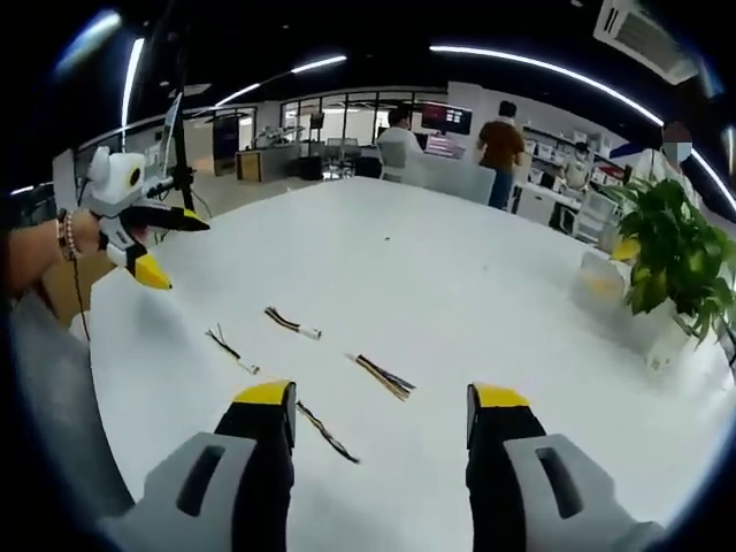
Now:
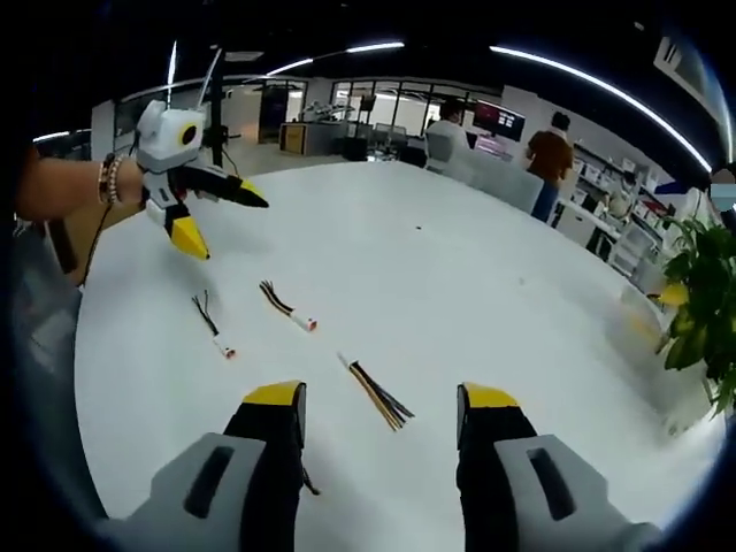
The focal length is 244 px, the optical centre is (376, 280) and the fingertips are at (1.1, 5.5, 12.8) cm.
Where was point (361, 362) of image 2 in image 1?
[364, 354]
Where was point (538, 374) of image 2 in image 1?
[518, 344]
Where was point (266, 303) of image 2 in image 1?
[274, 324]
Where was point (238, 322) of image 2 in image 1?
[255, 344]
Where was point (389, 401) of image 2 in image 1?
[394, 380]
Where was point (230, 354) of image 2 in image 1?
[256, 371]
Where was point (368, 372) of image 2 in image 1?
[371, 360]
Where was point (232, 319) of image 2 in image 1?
[249, 342]
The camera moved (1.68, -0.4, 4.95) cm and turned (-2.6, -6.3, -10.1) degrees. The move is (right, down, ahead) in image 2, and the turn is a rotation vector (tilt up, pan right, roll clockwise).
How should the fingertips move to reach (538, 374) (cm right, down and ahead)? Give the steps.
Match in image 1: (518, 344)
Lens distortion: too large to triangulate
Depth by eye ≈ 21.2 cm
Right of the camera ≈ 17.9 cm
Down from the camera ≈ 10.4 cm
Offset = (right, down, depth) − fingertips = (17.9, 10.4, 21.2) − (1.1, 5.5, 12.8) = (16.8, 4.9, 8.4) cm
Between the fingers? no
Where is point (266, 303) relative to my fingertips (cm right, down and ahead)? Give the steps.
Match in image 1: (274, 324)
Lens distortion: small
Without the rotation = (274, 324) rotated by (2.6, 6.3, 10.1) degrees = (300, 296)
Parallax in x = 300 − 266 = 34 px
Pixels from centre = 300 − 376 = -76 px
Depth = (focal length × move right − pixels from centre × move ahead) ÷ parallax = (244 × 1.68 − (-76) × 4.95) ÷ 34 = (409.92 − (-376.2)) ÷ 34 = 786.12 ÷ 34 = 23.1 cm
Right of the camera ≈ -11.3 cm
Down from the camera ≈ 2.3 cm
Offset = (right, down, depth) − fingertips = (-11.3, 2.3, 23.1) − (1.1, 5.5, 12.8) = (-12.4, -3.2, 10.3) cm
Between the fingers? no
